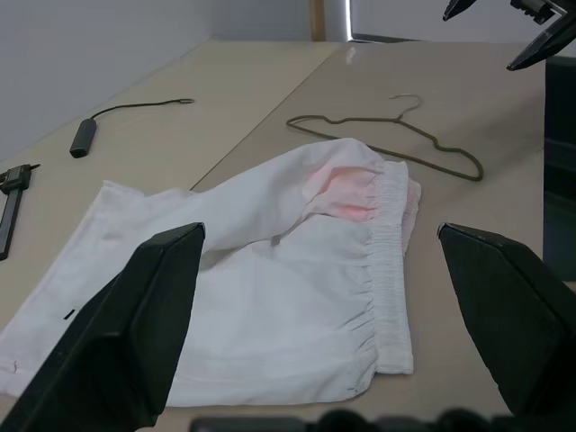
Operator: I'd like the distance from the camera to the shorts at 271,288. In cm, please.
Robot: 33.7
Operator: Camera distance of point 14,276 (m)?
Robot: 0.407
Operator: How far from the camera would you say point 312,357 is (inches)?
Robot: 11.1
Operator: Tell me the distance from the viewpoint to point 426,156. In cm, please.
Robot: 46.0
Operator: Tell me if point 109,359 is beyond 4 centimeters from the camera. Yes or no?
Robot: Yes.
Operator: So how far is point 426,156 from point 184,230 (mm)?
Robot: 429
